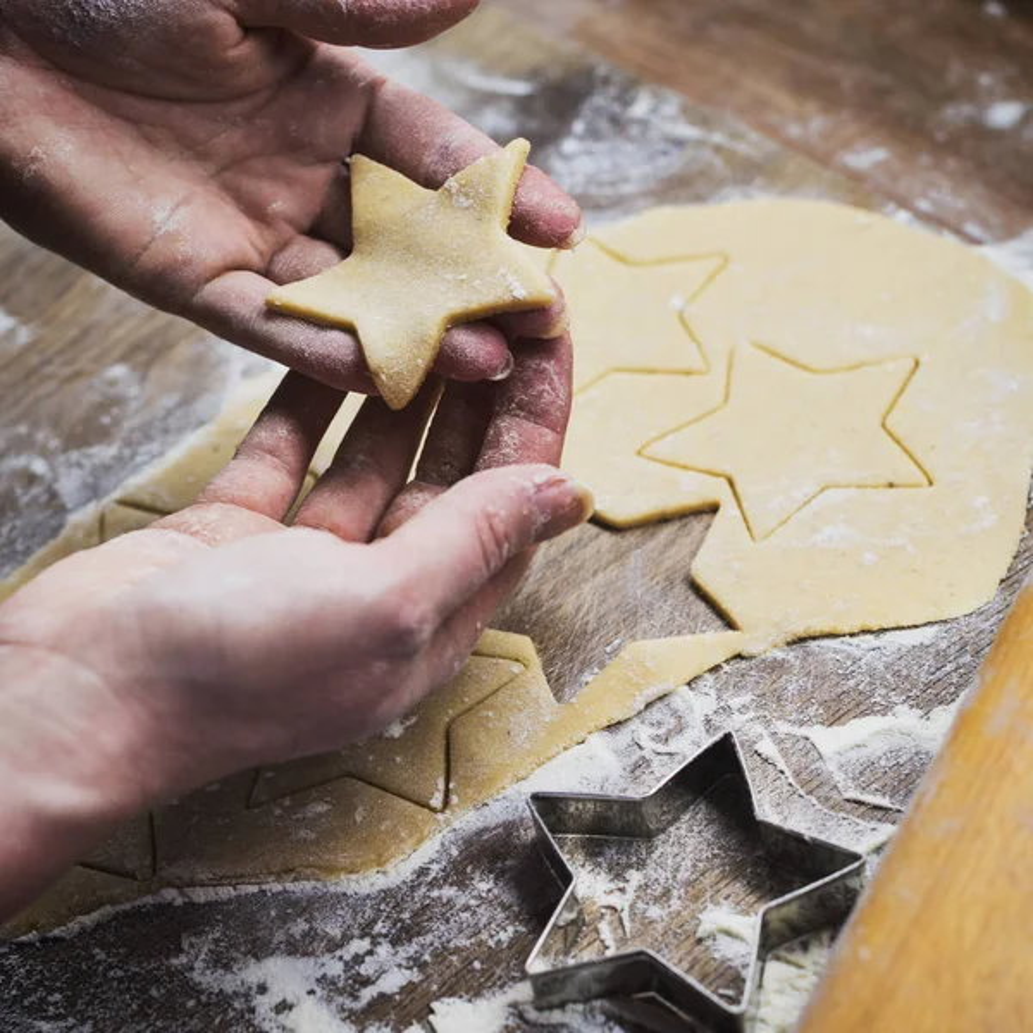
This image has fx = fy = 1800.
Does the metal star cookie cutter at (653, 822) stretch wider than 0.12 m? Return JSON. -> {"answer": false}
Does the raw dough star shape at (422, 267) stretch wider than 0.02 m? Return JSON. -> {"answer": true}
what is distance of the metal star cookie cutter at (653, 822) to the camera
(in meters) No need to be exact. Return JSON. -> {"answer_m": 0.40}
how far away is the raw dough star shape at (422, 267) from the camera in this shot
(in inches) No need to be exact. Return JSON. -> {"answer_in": 17}
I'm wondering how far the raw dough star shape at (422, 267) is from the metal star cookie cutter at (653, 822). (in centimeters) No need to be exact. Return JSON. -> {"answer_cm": 14}
